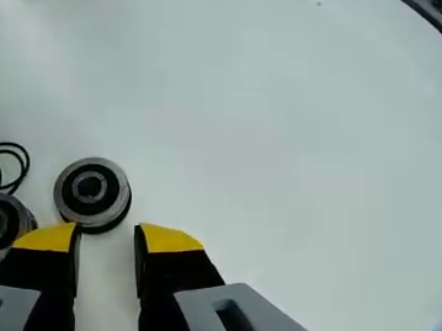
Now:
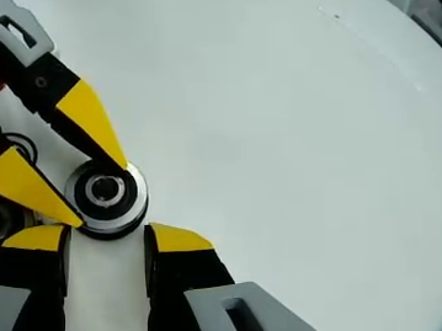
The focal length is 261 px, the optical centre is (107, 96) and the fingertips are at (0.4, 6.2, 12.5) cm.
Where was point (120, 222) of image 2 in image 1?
[103, 216]
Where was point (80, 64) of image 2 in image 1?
[67, 71]
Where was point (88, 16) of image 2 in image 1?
[73, 24]
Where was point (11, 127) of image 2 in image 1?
[3, 136]
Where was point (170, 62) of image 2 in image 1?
[152, 62]
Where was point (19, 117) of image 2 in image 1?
[10, 126]
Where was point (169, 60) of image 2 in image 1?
[151, 61]
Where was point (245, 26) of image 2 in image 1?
[226, 22]
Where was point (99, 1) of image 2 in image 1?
[83, 9]
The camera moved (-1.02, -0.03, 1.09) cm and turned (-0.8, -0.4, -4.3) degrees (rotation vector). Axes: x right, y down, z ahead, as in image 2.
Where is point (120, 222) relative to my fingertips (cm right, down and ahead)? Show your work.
In image 1: (103, 216)
Lens distortion: significant, but it mostly cancels in the depth
With the camera's turn undone = (103, 216) rotated by (0.8, 0.4, 4.3) degrees = (96, 211)
Parallax in x = 96 - 120 = -24 px
Pixels from centre = 96 - 107 = -11 px
Depth = (focal length * move right - pixels from centre * move ahead) / parallax = (261 * (-1.02) - (-11) * 1.09) / (-24) = (-266.22 - (-11.99)) / (-24) = -254.23 / (-24) = 10.6 cm
Right of the camera ≈ 0.6 cm
Down from the camera ≈ 5.6 cm
From the fingertips = (right, down, depth) - fingertips = (0.6, 5.6, 10.6) - (0.4, 6.2, 12.5) = (0.2, -0.6, -1.9) cm
Would the fingertips close on that exact spot? yes
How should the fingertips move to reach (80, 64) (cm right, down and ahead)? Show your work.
In image 1: (67, 71)
Lens distortion: small
With the camera's turn undone = (67, 71) rotated by (0.8, 0.4, 4.3) degrees = (71, 64)
Parallax in x = 71 - 80 = -9 px, too small to triangulate
Depth by eye ≈ 22.6 cm
Right of the camera = (x - centre x) * depth / focal length = (80 - 107) * 22.6 / 261 = -2.3 cm
Down from the camera = (y - centre y) * depth / focal length = (64 - 96) * 22.6 / 261 = -2.8 cm
From the fingertips = (right, down, depth) - fingertips = (-2.3, -2.8, 22.6) - (0.4, 6.2, 12.5) = (-2.7, -9.0, 10.1) cm
Would the fingertips close on that exact spot? no
